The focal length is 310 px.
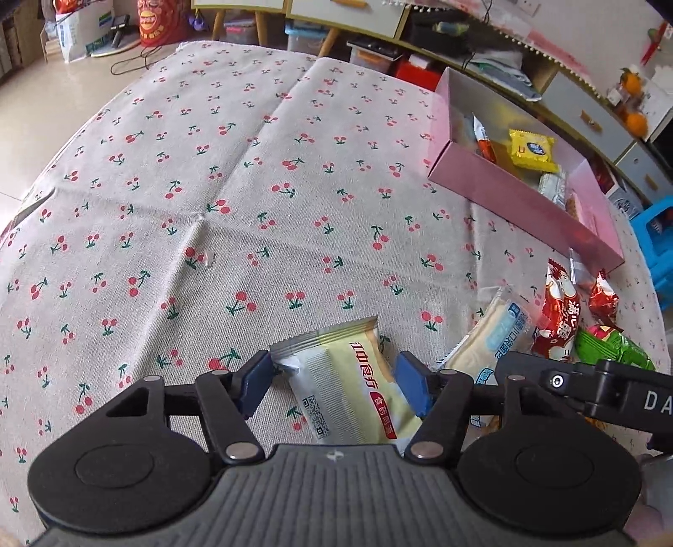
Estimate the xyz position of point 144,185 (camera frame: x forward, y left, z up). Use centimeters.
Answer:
(19.2, 14.0, 7.4)

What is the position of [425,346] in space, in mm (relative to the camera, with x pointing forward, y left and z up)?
(180, -55, -36)

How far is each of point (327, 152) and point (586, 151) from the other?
1.59 meters

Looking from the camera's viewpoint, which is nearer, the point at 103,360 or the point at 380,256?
the point at 103,360

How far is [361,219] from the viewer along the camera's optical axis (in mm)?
211

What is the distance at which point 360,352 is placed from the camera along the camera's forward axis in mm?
148

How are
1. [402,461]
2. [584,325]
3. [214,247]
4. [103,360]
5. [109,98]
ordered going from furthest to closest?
[109,98] > [584,325] > [214,247] > [103,360] > [402,461]

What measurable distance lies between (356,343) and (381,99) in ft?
0.92

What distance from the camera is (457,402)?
0.263ft

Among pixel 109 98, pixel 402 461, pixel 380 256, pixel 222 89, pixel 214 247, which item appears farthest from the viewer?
pixel 109 98

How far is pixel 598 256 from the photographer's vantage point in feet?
0.78

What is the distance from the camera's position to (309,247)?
195mm

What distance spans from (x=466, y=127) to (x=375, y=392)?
26.8 centimetres

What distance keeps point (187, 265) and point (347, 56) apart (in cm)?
114.0

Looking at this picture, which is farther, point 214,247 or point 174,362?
point 214,247

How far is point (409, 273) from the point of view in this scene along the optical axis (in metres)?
0.20

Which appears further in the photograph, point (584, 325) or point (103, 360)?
point (584, 325)

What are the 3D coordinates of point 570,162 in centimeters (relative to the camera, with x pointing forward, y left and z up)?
(33.5, -34.6, 18.1)

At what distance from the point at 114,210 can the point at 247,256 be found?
11.0 cm

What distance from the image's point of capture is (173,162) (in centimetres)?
20.6

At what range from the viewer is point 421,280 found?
200 mm

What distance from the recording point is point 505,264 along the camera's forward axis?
23.2 cm

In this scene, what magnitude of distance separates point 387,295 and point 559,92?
1.13 m
